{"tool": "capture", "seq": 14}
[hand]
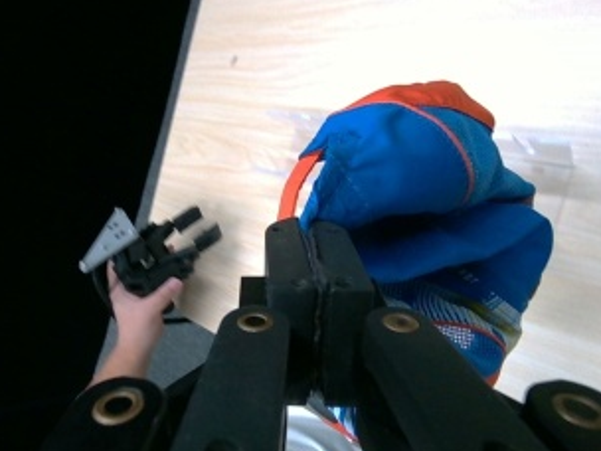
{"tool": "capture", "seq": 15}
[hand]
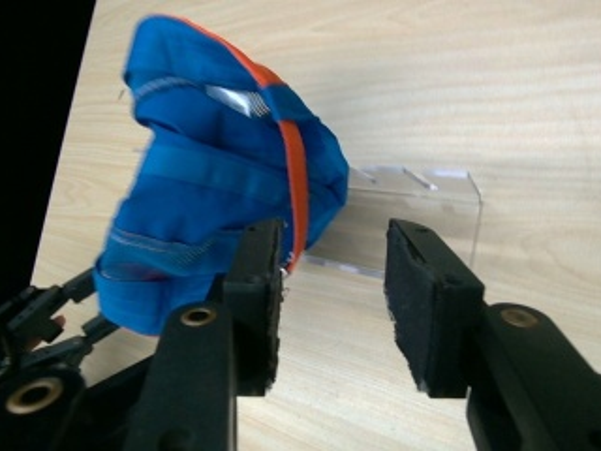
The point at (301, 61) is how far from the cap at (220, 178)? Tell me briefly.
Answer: Close to 23.2 centimetres.
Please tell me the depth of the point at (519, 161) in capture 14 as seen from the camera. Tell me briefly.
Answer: It's roughly 39.8 centimetres from the lens.
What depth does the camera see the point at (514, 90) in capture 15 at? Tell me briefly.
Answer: Its depth is about 27.8 centimetres.
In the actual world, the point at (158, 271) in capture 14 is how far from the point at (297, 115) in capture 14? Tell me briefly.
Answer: Approximately 25.6 centimetres.
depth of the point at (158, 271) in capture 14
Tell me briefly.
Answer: 50.3 centimetres or so.
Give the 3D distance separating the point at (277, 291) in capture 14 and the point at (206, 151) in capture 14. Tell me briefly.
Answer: Just about 58.0 centimetres.
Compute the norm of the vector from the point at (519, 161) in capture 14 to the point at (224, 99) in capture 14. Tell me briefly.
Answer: The distance is about 39.7 centimetres.
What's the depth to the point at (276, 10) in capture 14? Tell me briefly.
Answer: Around 57.9 centimetres.
